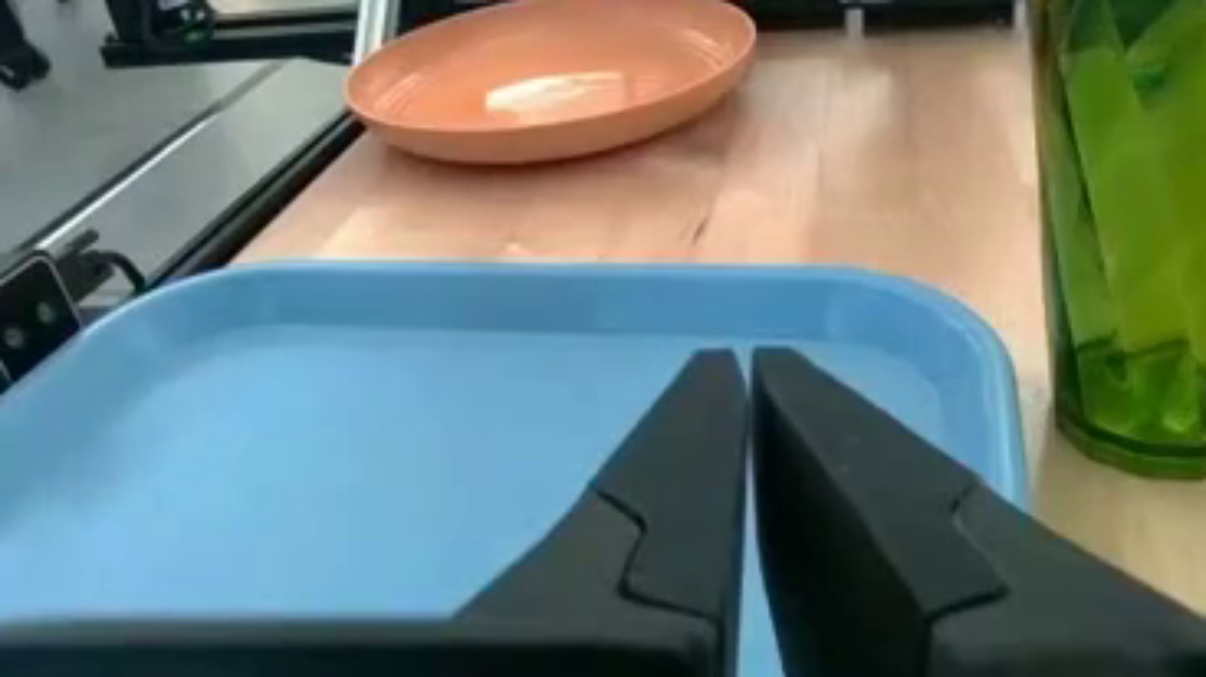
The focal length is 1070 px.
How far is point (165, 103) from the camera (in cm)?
349.0
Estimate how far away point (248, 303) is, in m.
0.455
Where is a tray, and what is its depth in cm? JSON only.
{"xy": [297, 415], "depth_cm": 39.6}
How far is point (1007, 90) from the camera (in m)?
0.593
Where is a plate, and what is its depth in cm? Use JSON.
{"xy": [543, 77], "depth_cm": 69.7}
